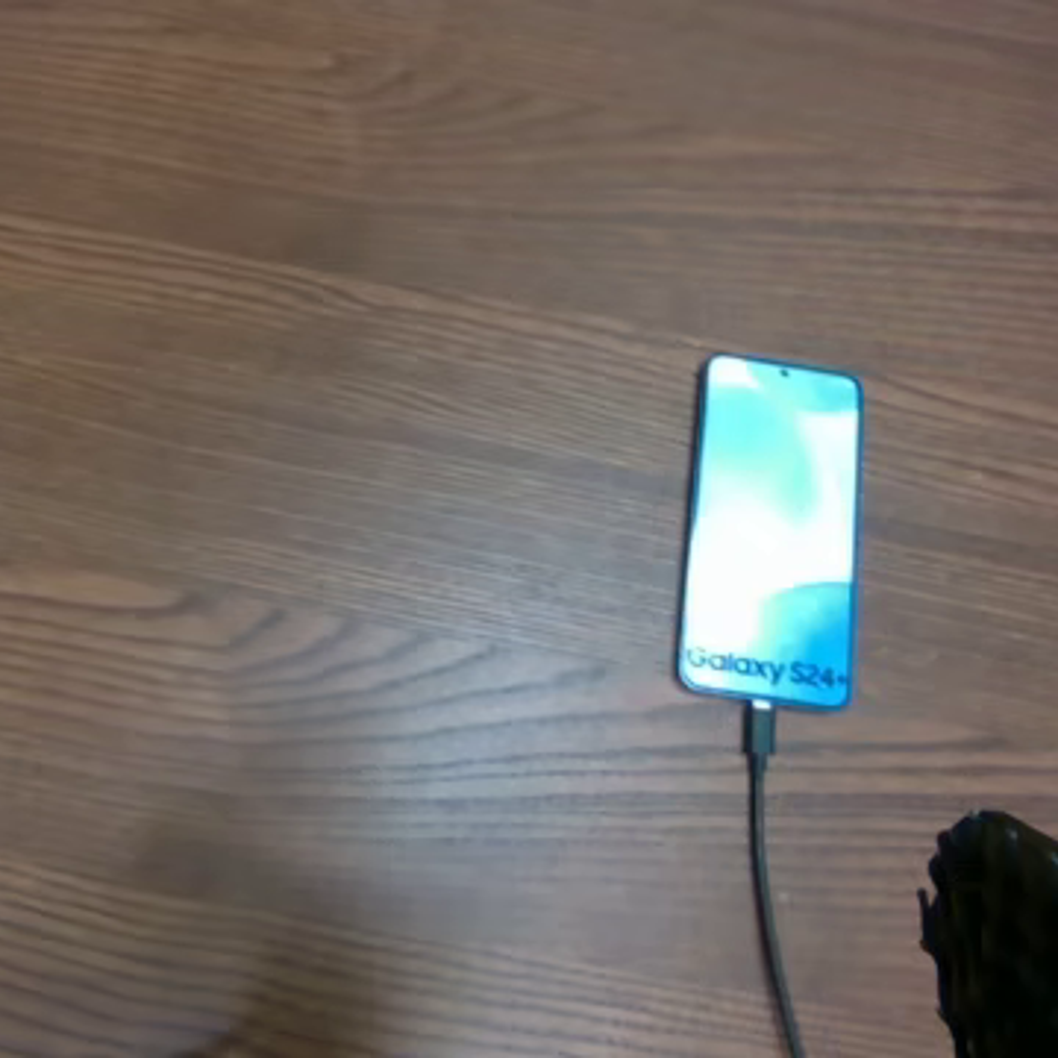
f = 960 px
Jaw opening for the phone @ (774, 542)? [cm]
7.6
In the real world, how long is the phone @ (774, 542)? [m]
0.157
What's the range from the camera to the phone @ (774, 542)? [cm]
42.7
